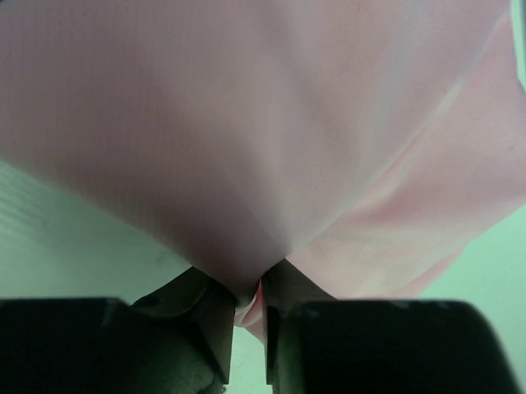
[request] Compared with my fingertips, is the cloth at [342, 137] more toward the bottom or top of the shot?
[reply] Top
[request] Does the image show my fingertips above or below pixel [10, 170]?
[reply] Below
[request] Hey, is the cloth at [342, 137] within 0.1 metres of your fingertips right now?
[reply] Yep
